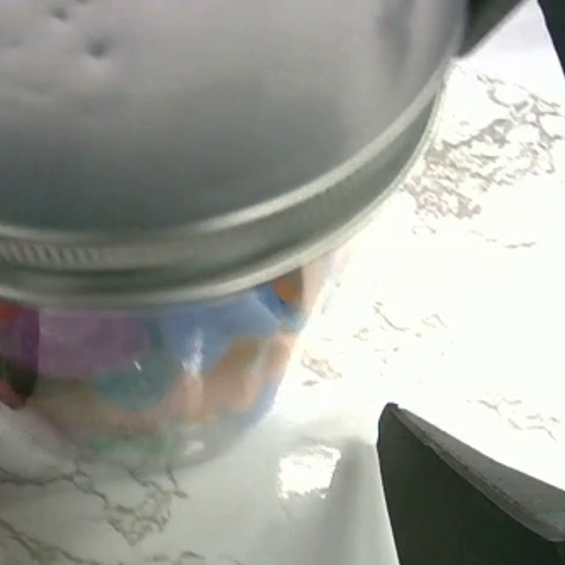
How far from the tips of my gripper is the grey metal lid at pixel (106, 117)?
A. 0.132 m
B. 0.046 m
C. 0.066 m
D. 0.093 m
D.
